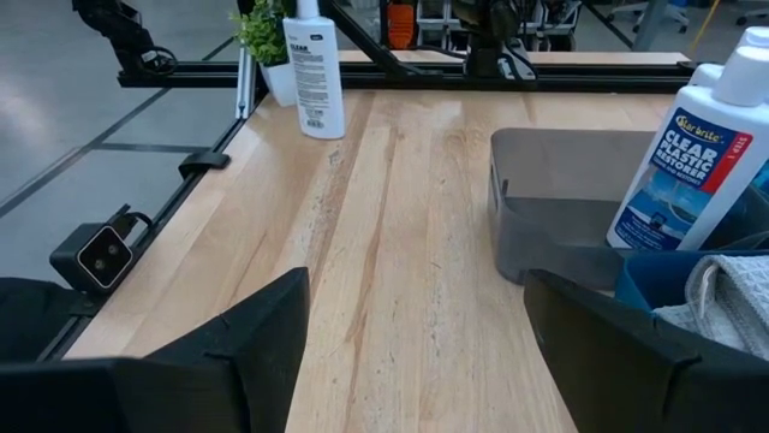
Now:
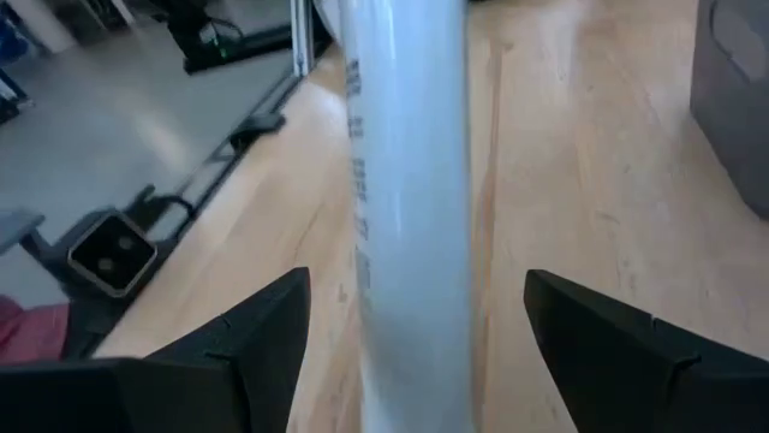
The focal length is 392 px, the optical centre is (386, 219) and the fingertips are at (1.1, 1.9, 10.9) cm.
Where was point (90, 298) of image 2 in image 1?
[78, 289]
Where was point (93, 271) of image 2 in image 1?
[89, 268]
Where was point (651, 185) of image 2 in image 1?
[459, 249]
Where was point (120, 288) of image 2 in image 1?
[106, 282]
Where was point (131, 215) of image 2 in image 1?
[114, 227]
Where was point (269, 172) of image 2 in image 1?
[220, 203]
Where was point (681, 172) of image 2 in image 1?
[474, 244]
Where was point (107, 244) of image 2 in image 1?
[101, 250]
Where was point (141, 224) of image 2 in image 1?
[120, 234]
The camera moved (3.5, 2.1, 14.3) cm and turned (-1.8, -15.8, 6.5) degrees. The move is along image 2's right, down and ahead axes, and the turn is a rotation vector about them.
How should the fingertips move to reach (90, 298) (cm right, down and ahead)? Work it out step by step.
Match in image 1: (78, 289)
Lens distortion: small
With the camera's turn undone = (78, 289) rotated by (1.8, 15.8, -6.5) degrees = (233, 291)
Parallax in x = 233 - 90 = 143 px
Pixels from centre = 233 - 386 = -153 px
Depth = (focal length * move right - pixels from centre * move ahead) / parallax = (392 * 3.5 - (-153) * 14.3) / 143 = (1372 - (-2187.9)) / 143 = 3559.9 / 143 = 24.9 cm
Right of the camera ~ -19.0 cm
Down from the camera ~ 5.1 cm
Offset = (right, down, depth) - fingertips = (-19.0, 5.1, 24.9) - (1.1, 1.9, 10.9) = (-20.1, 3.2, 14.0) cm
Is that point where the fingertips would close? no
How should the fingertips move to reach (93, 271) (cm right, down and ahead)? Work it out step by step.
Match in image 1: (89, 268)
Lens distortion: small
With the camera's turn undone = (89, 268) rotated by (1.8, 15.8, -6.5) degrees = (239, 272)
Parallax in x = 239 - 93 = 146 px
Pixels from centre = 239 - 386 = -147 px
Depth = (focal length * move right - pixels from centre * move ahead) / parallax = (392 * 3.5 - (-147) * 14.3) / 146 = (1372 - (-2102.1)) / 146 = 3474.1 / 146 = 23.8 cm
Right of the camera ~ -18.0 cm
Down from the camera ~ 3.2 cm
Offset = (right, down, depth) - fingertips = (-18.0, 3.2, 23.8) - (1.1, 1.9, 10.9) = (-19.1, 1.3, 12.9) cm
Is that point where the fingertips would close? no
